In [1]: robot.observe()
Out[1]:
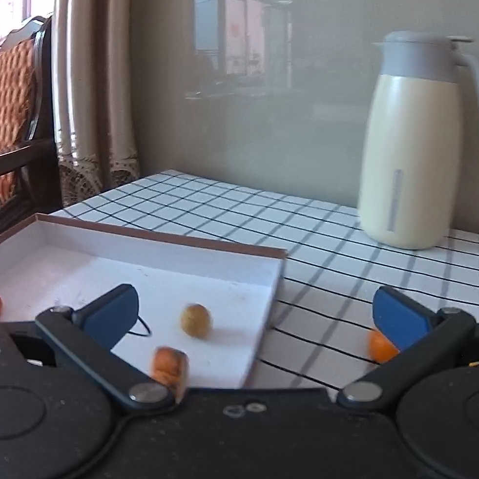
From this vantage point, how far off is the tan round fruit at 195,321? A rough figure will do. 29 centimeters
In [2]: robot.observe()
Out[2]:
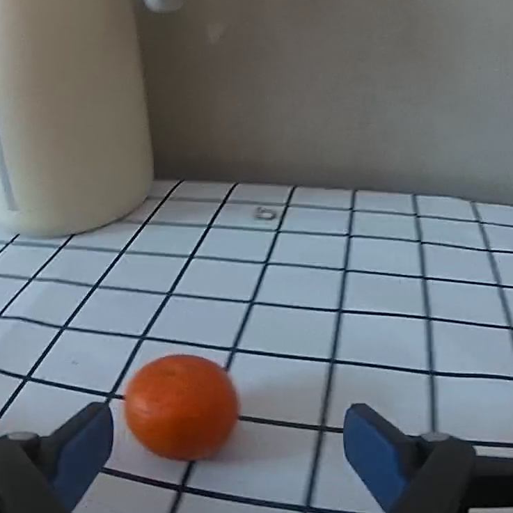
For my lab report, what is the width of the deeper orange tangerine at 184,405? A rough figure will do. 4 centimeters
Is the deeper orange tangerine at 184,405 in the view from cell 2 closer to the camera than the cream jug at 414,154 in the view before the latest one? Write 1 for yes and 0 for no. 1
